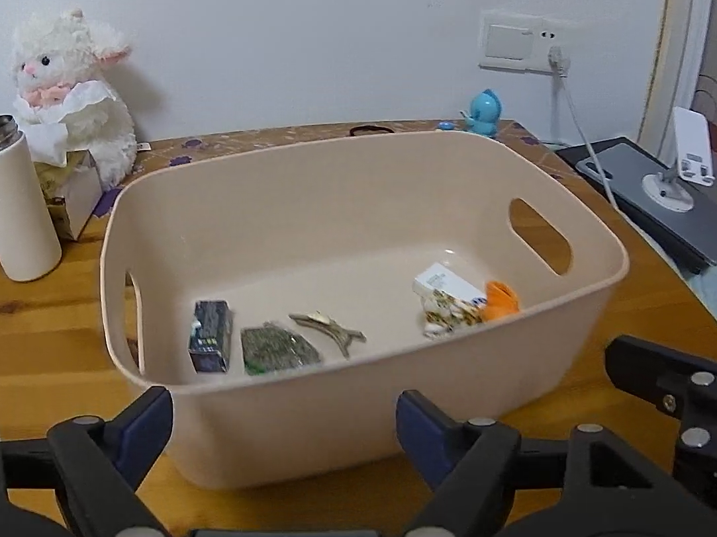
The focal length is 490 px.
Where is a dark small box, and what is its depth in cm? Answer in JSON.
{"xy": [211, 336], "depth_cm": 33.9}
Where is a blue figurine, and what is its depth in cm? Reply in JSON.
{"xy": [484, 112], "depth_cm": 61.9}
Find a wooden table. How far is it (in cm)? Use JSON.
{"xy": [34, 310], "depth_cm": 40.6}
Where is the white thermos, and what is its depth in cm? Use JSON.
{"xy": [11, 204], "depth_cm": 38.7}
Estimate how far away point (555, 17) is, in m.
0.606
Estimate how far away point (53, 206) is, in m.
0.458
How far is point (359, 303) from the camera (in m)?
0.390
